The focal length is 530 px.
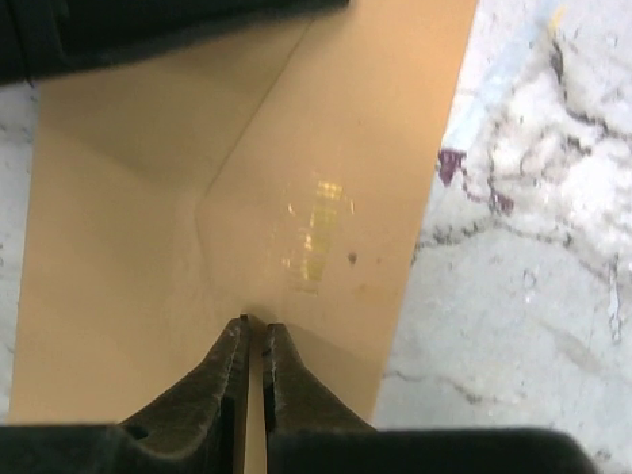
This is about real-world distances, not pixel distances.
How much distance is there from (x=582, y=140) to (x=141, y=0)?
0.359 ft

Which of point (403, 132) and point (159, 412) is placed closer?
point (159, 412)

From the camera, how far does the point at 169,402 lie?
88 millimetres

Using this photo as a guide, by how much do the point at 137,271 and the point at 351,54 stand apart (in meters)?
0.084

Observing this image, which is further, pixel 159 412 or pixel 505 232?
pixel 505 232

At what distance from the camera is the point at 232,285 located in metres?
0.150

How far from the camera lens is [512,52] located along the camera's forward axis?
5.41 inches

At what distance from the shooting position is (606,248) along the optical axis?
14.2 cm

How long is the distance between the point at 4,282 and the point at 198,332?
62 mm

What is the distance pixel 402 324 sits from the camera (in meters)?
0.149

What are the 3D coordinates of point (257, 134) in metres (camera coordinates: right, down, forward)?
(-0.016, -0.027, 0.144)

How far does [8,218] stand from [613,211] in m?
0.168

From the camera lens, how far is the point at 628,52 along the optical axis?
0.445 feet

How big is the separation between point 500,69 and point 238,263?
8.5 cm

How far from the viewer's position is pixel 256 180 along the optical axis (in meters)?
0.146

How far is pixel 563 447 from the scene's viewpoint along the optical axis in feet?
0.110

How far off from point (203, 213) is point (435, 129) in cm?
6.6

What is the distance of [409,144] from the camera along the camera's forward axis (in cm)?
14.2

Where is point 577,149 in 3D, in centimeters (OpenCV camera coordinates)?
(6.6, -2.2, 13.9)

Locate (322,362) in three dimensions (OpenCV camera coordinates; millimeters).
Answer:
(2, 36, 151)

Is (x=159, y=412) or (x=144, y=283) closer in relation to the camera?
(x=159, y=412)
